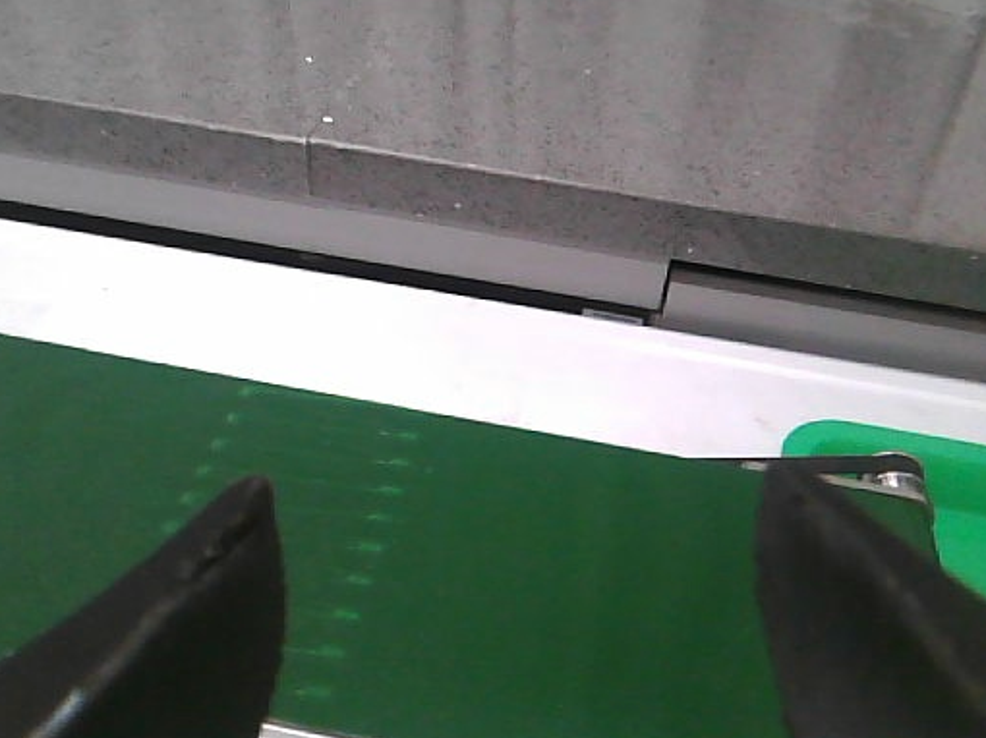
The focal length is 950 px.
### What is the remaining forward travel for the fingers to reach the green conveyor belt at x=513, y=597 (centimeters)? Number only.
18.4

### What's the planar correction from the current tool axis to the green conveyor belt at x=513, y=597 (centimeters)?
left: 0.3, down: 15.6

